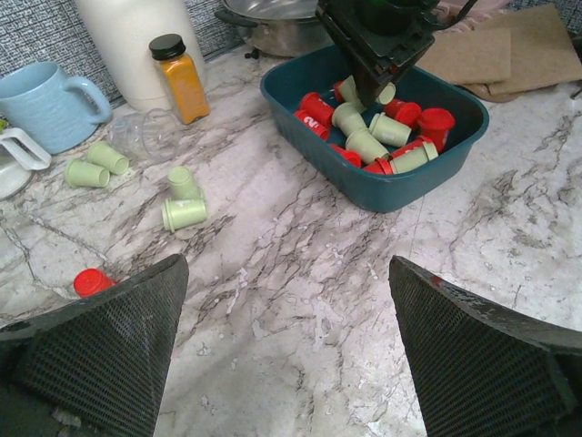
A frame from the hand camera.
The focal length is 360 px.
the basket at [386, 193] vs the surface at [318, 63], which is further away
The surface at [318, 63].

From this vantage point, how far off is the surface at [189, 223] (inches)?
15 in.

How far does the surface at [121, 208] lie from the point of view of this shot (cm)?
41 cm.

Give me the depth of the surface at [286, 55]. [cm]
56 cm.

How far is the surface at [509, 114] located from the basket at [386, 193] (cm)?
24 cm.

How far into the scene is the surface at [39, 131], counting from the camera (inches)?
18 in.

